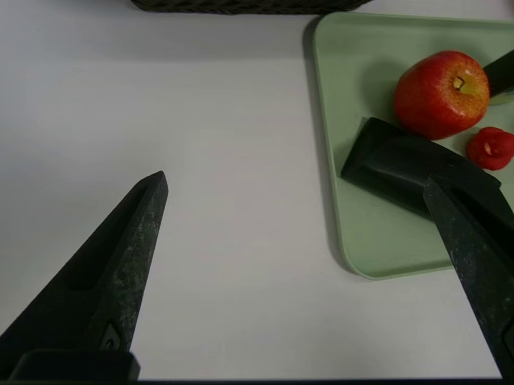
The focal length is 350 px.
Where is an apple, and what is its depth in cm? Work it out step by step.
Position in the image: (441, 92)
Opposite edges: (423, 59), (459, 131)
Size in the image = √((459 − 423)² + (131 − 59)²) = 80 px
Actual size ≈ 7.1 cm
Depth = focal length × actual size ÷ size in the image = 350 × 7.1 ÷ 80 = 31.1 cm
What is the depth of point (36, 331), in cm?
6.5
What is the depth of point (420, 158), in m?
0.315
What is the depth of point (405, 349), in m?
0.322
